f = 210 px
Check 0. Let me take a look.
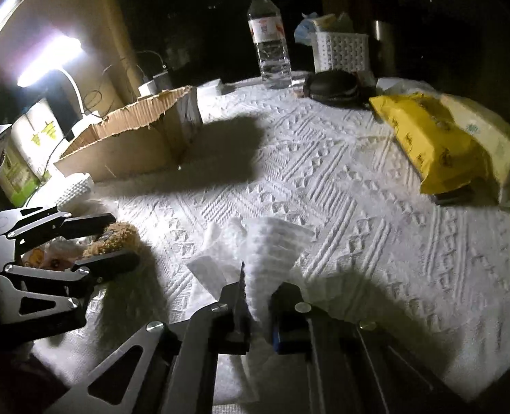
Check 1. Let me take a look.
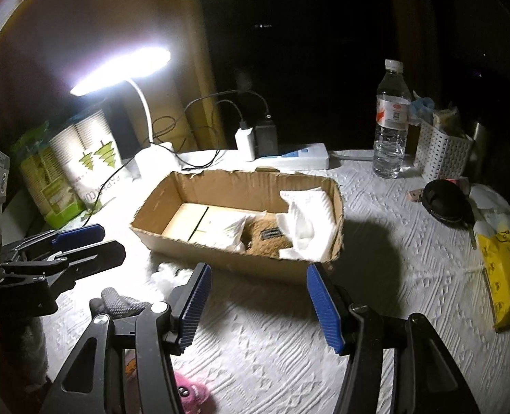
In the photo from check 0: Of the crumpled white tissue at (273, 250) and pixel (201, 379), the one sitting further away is the crumpled white tissue at (273, 250).
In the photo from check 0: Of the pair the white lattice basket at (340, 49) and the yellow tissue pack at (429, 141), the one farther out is the white lattice basket.
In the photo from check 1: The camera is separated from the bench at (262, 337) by 187 millimetres.
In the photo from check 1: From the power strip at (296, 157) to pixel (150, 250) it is 306 millimetres.
